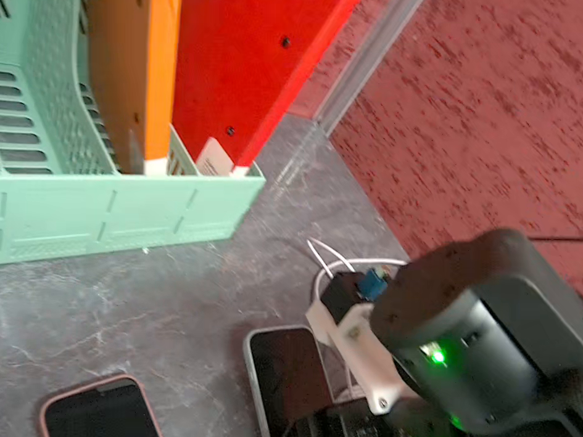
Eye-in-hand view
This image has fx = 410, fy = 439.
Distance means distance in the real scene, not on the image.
* **spatial distance the spot at 454,360 to the spot at 5,288:** 31.5 cm
* **the spot at 547,278 range from camera:** 16.9 cm
* **spatial distance the spot at 237,383 to the spot at 123,276:** 14.0 cm
* **depth gap the spot at 492,157 vs the spot at 454,360:** 52.7 cm
* **distance from camera to the spot at 237,383:** 36.0 cm
* **distance from camera to the spot at 5,288:** 29.6 cm
* **camera depth of the spot at 123,276:** 36.5 cm
